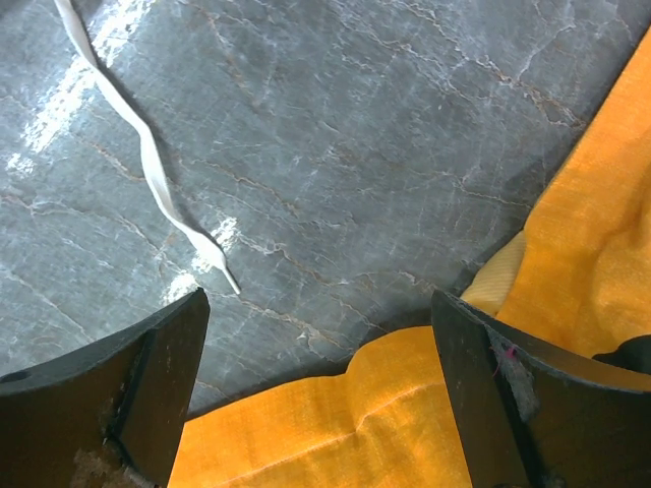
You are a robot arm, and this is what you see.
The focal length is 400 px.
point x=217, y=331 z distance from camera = 254 mm
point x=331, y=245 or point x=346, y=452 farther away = Point x=331, y=245
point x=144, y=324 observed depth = 108 mm
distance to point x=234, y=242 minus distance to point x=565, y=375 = 163 mm
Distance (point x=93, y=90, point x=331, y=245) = 150 mm
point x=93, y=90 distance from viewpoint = 196 mm
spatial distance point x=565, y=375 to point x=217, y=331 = 216 mm
